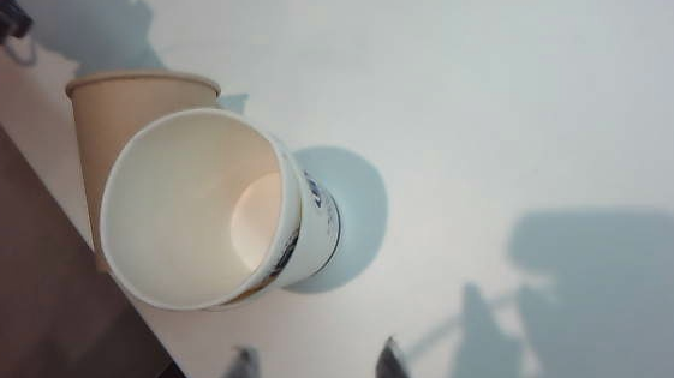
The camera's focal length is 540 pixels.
The left-right offset of the brown paper cup with respect to the end effector is 0.116 metres to the left.
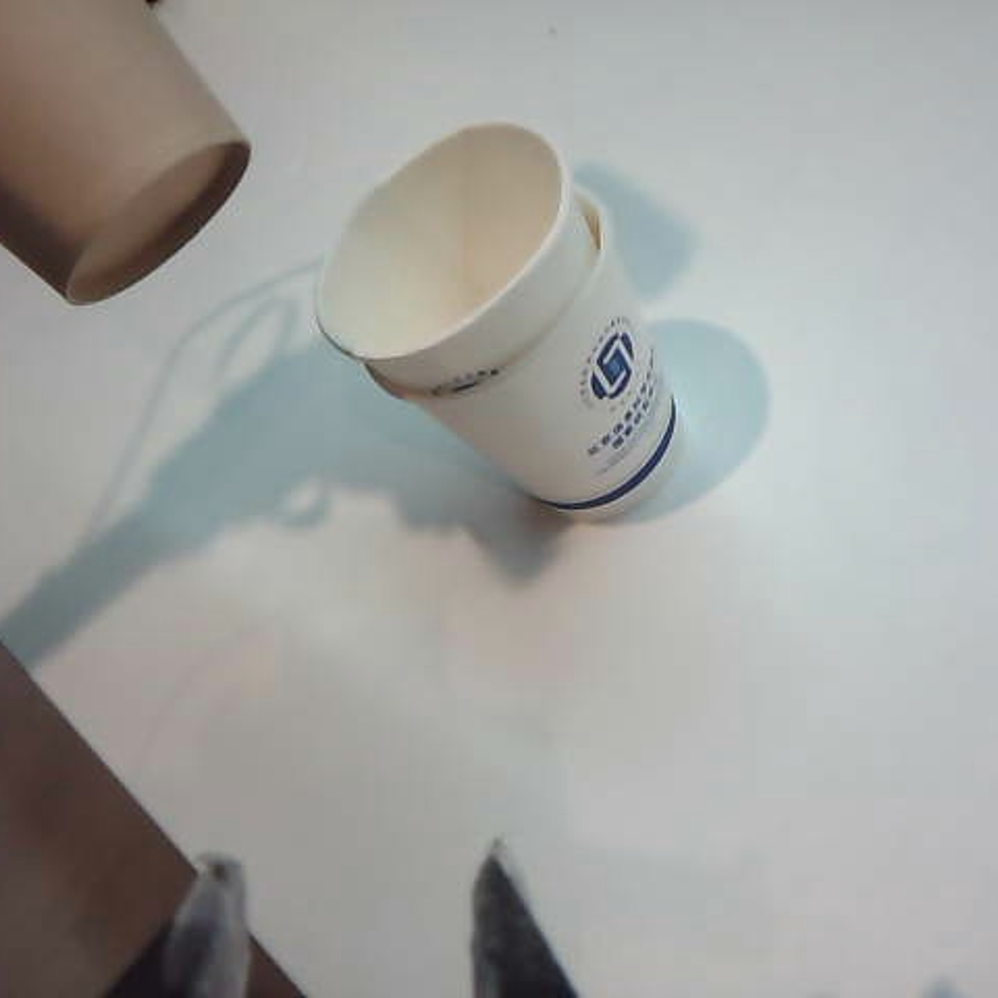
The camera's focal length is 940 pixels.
The left-right offset of the inner white cup at pixel (x=462, y=258) with respect to the end effector is 0.007 metres to the right.
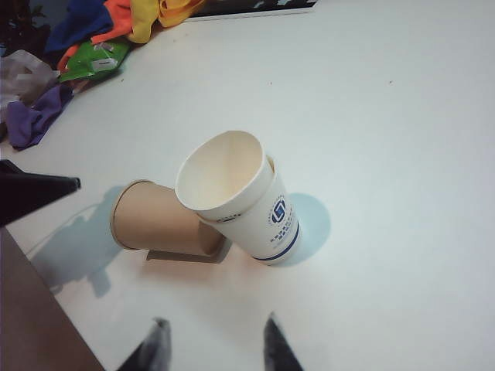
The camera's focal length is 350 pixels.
The left-right offset of the brown cup at pixel (x=148, y=218) with respect to the end effector is 0.092 metres to the left.
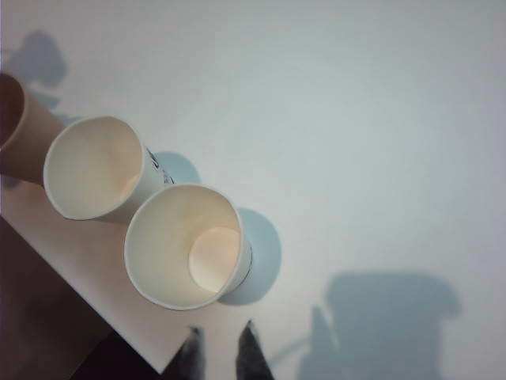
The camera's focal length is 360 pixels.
The left-right offset of the brown cup at pixel (x=28, y=127) with respect to the end effector is 0.162 metres to the left.
